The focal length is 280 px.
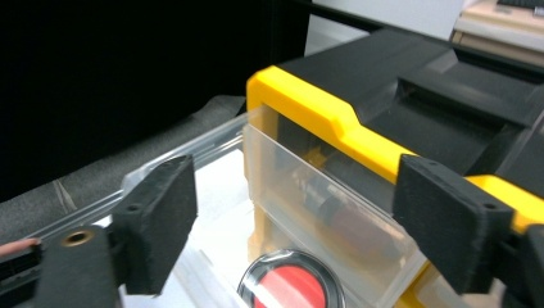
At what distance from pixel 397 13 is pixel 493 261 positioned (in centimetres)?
134.7

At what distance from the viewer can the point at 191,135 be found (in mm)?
1689

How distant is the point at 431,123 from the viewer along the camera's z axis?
0.15 metres

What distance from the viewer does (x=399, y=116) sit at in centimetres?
15.7

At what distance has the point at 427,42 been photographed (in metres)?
0.23

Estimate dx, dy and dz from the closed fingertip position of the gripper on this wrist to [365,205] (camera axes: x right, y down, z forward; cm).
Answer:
(3.5, 1.8, 1.8)

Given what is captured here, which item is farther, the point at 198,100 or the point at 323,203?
the point at 198,100

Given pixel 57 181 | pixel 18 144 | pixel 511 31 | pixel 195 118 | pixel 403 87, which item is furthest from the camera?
pixel 195 118

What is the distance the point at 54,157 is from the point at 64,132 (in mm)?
131

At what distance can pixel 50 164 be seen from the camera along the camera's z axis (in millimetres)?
1267

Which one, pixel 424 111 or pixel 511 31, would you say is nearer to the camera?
pixel 424 111

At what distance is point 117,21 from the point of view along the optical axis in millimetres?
1128

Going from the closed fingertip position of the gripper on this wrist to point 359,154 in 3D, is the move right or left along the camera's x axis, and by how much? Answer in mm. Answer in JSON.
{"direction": "right", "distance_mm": 34}

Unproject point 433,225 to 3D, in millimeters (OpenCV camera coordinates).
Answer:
(45, 20, 78)

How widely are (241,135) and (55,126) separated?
1.36 metres

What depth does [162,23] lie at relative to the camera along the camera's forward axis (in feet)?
4.16

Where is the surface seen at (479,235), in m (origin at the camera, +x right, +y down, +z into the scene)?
(0.048, 0.019, 0.063)

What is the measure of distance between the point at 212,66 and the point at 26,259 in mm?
1488

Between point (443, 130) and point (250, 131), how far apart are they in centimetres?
10.7

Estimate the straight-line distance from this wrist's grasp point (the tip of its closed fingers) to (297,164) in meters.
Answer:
0.04

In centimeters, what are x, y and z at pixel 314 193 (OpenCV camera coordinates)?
(2.4, 2.2, 15.4)

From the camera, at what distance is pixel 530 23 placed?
95.9cm

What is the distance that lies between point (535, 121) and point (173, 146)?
162.1 cm

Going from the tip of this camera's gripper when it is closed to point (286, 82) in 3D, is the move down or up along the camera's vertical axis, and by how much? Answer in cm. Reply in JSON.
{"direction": "up", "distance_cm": 4.8}

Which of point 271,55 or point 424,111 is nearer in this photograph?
point 424,111

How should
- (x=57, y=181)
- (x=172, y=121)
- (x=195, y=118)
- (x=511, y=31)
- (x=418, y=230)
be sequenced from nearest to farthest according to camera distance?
(x=418, y=230) → (x=511, y=31) → (x=57, y=181) → (x=172, y=121) → (x=195, y=118)

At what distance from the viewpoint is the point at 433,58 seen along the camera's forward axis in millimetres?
203
